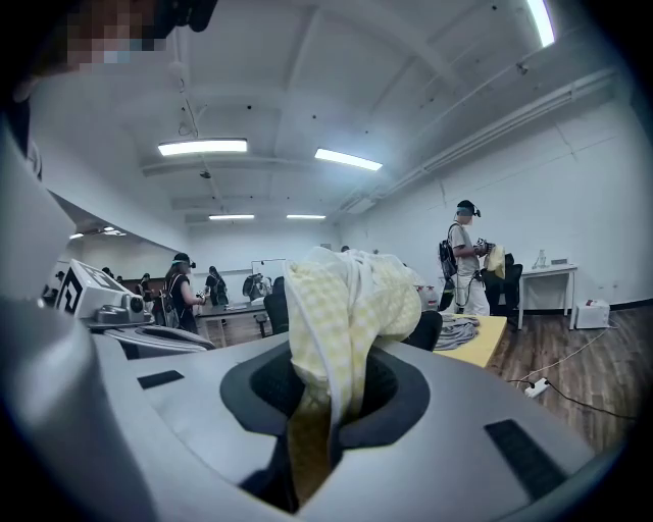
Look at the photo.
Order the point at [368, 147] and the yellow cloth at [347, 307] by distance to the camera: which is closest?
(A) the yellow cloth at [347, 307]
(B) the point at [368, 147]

(A) the yellow cloth at [347, 307]

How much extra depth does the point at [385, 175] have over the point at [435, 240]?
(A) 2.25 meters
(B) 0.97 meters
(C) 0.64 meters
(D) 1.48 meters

(C) 0.64 meters

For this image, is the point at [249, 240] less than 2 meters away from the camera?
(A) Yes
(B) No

(B) No

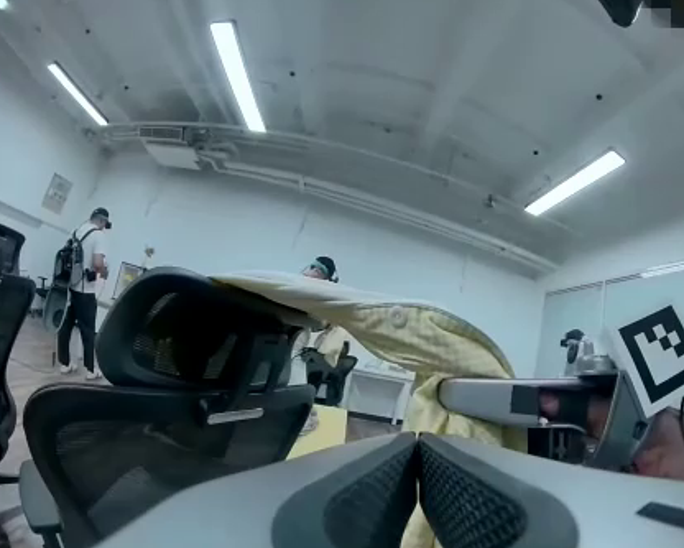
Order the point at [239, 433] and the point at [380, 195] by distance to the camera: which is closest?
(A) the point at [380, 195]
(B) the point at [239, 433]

(B) the point at [239, 433]

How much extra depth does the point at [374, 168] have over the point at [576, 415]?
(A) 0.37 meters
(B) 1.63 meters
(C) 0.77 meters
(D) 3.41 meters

(D) 3.41 meters

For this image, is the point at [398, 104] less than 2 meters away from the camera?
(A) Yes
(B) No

(B) No

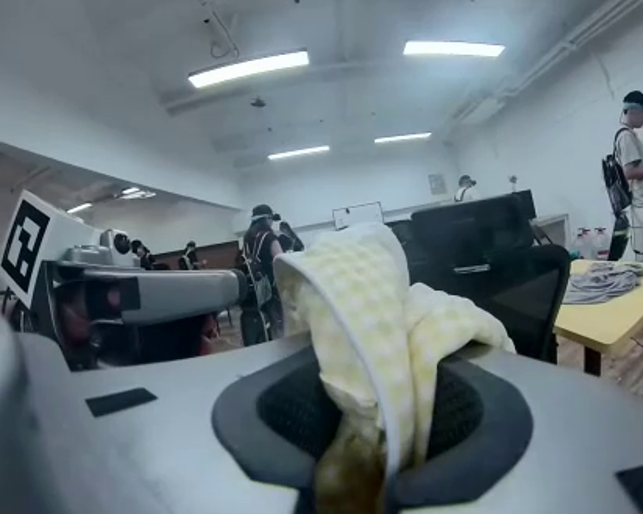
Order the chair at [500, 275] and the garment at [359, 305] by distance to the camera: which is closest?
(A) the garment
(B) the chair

(A) the garment

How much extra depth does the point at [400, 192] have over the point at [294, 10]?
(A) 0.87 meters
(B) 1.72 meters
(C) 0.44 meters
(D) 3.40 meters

(D) 3.40 meters

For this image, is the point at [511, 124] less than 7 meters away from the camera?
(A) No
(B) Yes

(B) Yes

